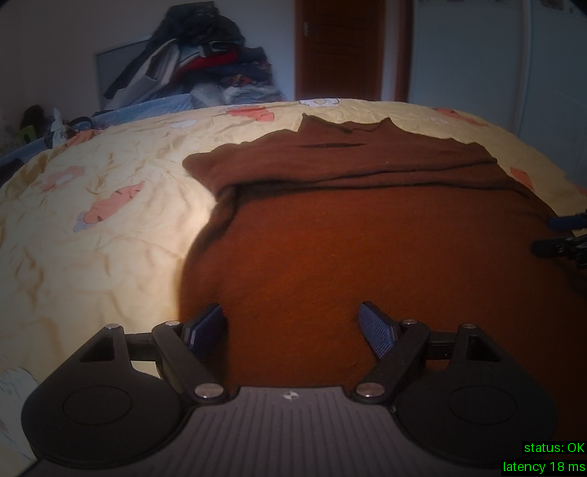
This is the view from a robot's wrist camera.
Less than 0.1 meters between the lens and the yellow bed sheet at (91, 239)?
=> No.
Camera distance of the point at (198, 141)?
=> Roughly 0.381 meters.
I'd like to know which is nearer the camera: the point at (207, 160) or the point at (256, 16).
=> The point at (207, 160).
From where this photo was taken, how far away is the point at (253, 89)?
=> Roughly 1.731 meters.
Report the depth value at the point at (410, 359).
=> Roughly 0.073 meters.
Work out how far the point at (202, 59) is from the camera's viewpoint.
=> Roughly 1.434 meters.
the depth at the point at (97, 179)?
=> Roughly 0.303 meters.
